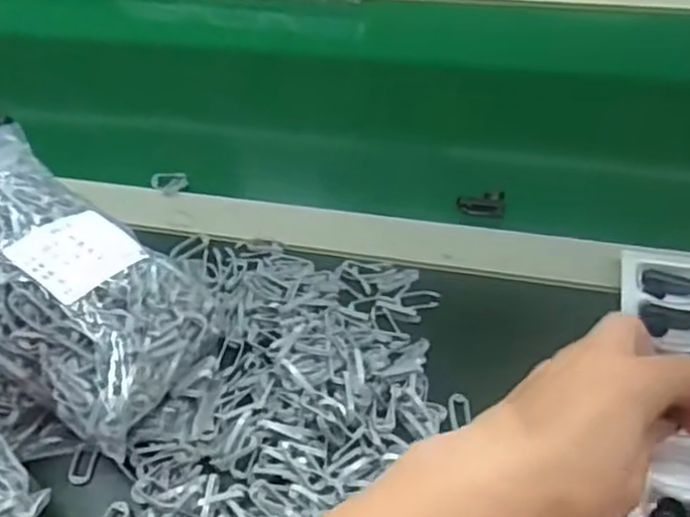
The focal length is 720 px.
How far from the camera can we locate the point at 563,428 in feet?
1.017

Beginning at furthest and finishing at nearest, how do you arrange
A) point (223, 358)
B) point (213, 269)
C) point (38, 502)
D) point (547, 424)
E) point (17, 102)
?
point (17, 102)
point (213, 269)
point (223, 358)
point (38, 502)
point (547, 424)

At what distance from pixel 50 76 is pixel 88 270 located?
2.641 ft

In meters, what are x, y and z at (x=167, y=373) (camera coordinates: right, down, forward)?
(-0.105, 0.068, 0.428)

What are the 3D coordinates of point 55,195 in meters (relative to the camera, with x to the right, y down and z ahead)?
(-0.185, -0.041, 0.458)

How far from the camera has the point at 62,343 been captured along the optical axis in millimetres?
394

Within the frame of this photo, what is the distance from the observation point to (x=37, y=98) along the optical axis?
3.660 ft

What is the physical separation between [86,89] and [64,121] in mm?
67

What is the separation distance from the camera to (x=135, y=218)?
54.1cm

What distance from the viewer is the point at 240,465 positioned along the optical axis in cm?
42.5

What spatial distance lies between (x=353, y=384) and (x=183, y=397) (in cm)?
11.2

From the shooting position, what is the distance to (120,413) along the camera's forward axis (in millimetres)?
386

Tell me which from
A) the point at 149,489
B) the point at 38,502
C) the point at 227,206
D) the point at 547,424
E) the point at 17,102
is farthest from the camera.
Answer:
the point at 17,102

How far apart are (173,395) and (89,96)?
2.708 feet

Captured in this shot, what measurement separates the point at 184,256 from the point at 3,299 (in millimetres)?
149

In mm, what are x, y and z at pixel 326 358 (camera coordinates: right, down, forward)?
(-11, 61, 440)

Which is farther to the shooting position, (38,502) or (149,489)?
(149,489)

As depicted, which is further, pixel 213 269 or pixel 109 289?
pixel 213 269

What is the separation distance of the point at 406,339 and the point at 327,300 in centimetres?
5.9

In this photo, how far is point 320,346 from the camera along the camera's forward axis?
0.446 m

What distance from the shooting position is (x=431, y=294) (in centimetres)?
48.9

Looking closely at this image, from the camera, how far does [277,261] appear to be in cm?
51.3

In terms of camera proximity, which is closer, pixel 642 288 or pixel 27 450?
pixel 27 450
